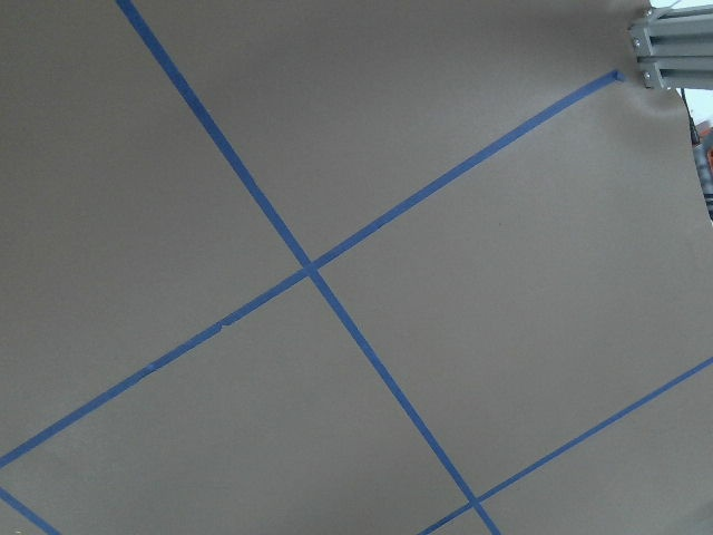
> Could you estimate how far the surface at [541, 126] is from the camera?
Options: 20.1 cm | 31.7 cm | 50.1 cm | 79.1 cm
50.1 cm
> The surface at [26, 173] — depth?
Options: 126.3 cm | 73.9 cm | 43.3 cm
43.3 cm
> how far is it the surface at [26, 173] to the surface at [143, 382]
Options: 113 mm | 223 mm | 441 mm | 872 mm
223 mm
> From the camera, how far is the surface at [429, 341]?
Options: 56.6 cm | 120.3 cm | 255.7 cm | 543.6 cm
56.6 cm
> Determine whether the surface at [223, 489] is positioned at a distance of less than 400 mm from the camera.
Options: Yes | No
No
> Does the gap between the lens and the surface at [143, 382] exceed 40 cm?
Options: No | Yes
Yes
